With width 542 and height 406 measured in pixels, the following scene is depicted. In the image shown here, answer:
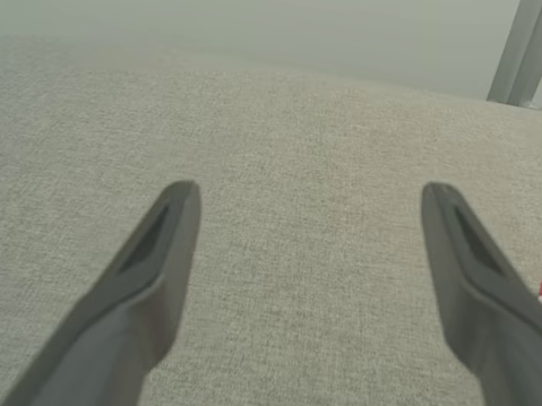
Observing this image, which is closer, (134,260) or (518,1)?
(134,260)

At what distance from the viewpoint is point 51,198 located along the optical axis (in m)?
0.29

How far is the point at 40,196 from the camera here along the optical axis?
0.29m

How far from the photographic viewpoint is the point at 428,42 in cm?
76.1

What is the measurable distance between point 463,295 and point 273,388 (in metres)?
0.15

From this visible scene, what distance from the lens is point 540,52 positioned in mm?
756

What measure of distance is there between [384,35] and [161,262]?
74.3 cm

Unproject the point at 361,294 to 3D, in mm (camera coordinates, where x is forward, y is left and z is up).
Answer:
(258, -43, -42)

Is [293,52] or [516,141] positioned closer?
[516,141]

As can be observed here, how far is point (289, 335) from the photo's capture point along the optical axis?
0.24 metres

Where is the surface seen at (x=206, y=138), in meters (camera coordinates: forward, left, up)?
(0.353, 0.041, 0.042)

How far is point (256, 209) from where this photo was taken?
0.30 meters

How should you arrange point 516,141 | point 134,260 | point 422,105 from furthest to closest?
point 422,105 → point 516,141 → point 134,260

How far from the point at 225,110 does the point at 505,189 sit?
194 millimetres

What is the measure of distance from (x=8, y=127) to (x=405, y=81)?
59.3 cm

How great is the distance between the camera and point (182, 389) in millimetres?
215

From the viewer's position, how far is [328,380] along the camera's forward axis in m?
0.22

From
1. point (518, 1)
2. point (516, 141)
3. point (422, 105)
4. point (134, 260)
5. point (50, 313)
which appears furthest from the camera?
point (518, 1)

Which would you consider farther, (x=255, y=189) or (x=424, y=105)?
(x=424, y=105)

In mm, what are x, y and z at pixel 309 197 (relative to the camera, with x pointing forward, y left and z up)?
(312, -22, 4)

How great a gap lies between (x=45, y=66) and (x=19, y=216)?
19.8cm

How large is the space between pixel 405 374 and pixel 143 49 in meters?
0.37

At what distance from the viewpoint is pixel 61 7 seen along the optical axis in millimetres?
794
